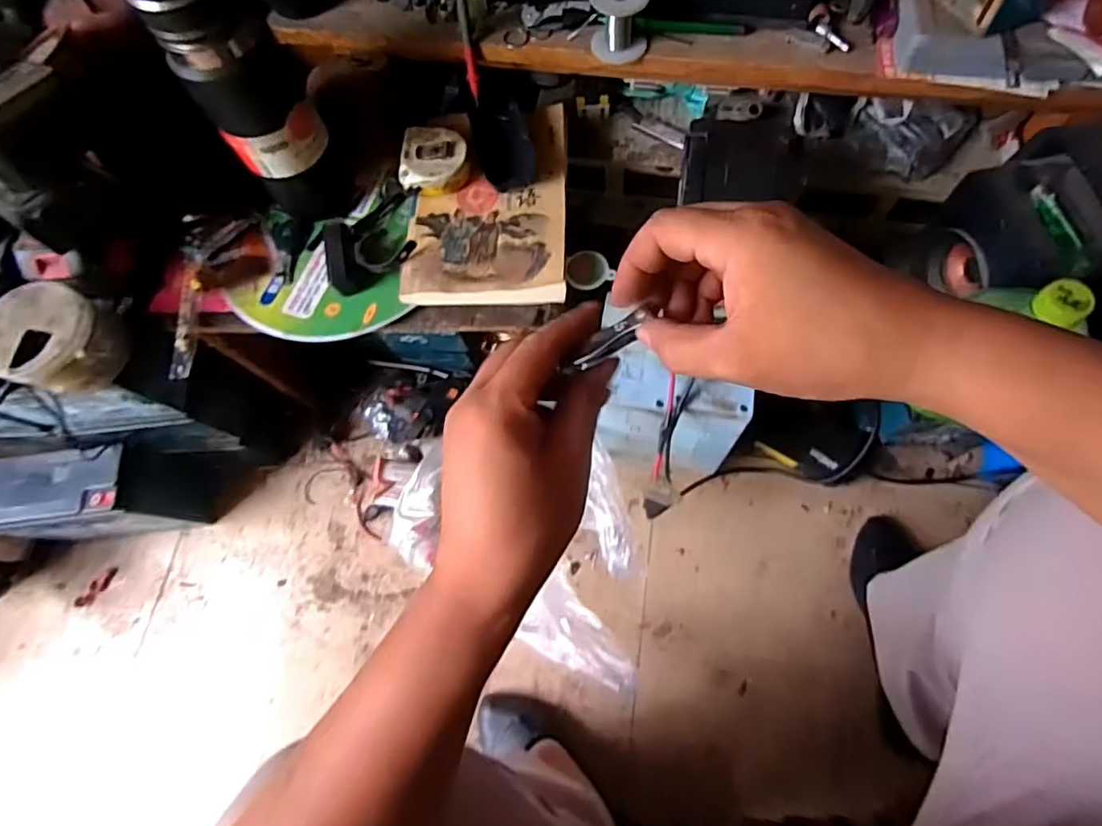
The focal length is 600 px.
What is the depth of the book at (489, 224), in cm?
57.8
